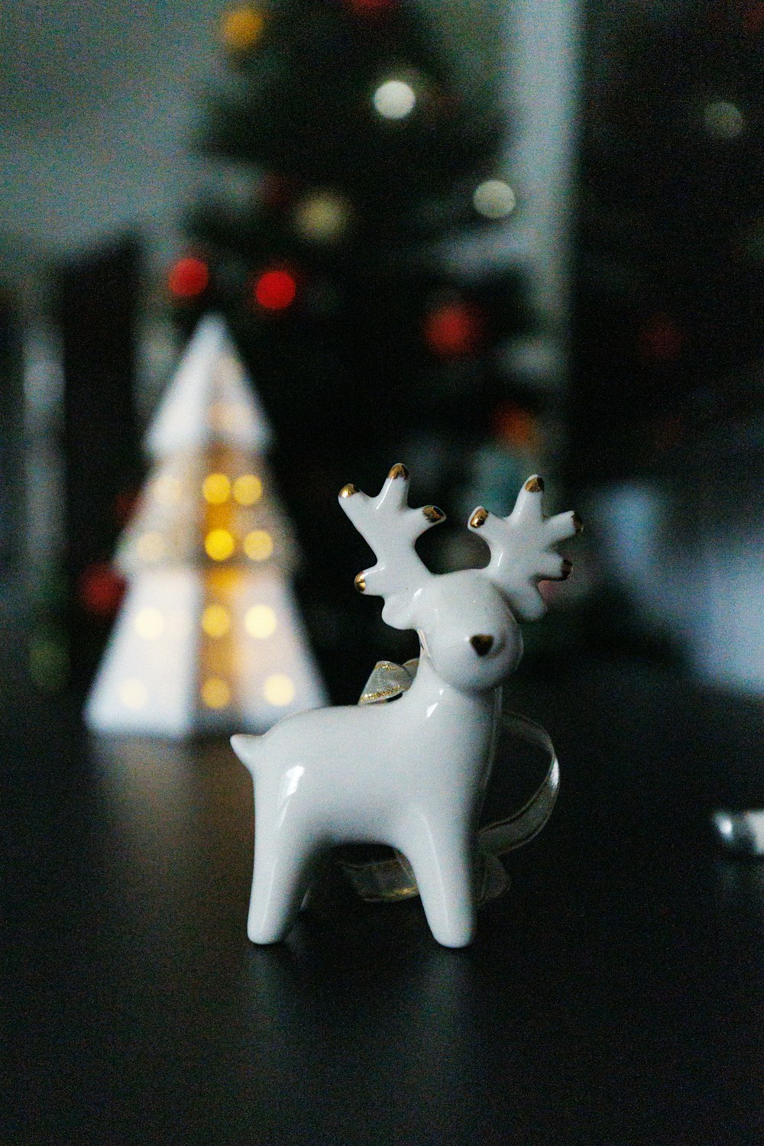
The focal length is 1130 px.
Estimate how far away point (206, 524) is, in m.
0.406
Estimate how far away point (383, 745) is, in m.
0.210
